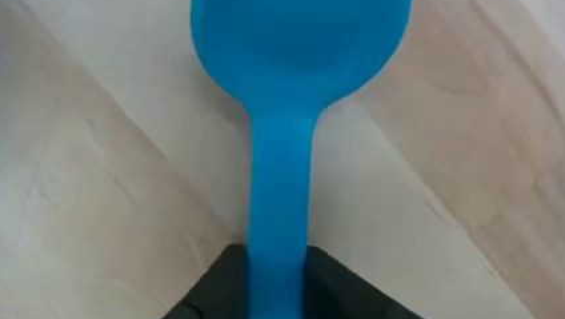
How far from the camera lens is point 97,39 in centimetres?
10.1

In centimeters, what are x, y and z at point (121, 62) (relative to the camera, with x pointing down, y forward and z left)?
(-2.3, 10.2, 3.8)

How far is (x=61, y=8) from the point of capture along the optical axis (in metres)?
0.10

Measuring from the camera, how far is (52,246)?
0.11 metres

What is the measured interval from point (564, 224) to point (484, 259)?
2.2cm

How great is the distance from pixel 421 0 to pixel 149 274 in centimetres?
9.4

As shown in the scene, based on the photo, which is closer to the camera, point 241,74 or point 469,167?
point 241,74

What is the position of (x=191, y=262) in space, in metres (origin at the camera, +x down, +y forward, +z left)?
(0.027, 0.110, 0.024)

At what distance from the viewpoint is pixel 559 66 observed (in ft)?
0.38

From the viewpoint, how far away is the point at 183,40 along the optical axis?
0.10 meters

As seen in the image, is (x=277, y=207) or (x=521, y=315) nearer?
(x=277, y=207)

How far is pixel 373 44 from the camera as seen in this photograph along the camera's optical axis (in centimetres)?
9.6

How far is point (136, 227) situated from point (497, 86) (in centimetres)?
9.6

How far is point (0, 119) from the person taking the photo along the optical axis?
100mm

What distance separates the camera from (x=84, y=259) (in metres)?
0.11

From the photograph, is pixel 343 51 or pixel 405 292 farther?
pixel 405 292

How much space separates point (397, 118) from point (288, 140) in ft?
0.10

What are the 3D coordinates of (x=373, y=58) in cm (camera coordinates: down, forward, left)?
(-2.1, 9.7, -1.9)

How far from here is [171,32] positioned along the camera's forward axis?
102 mm

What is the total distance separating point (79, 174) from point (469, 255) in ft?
0.34

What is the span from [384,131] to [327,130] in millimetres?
14
